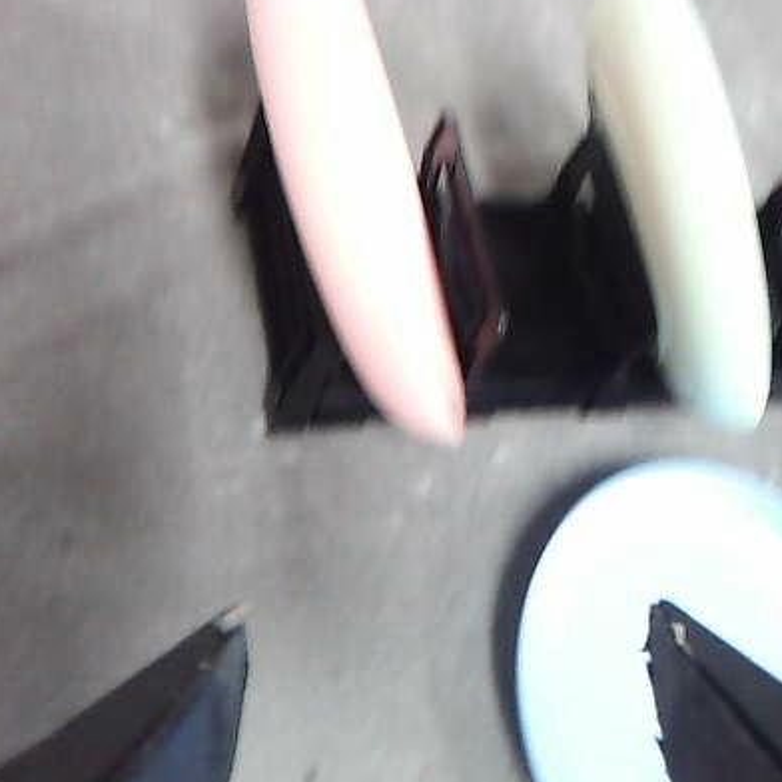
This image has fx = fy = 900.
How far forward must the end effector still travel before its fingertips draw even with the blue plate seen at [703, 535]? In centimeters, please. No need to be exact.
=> Around 29 centimeters
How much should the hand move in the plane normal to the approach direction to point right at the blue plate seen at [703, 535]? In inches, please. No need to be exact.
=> 5 inches right, then 6 inches down
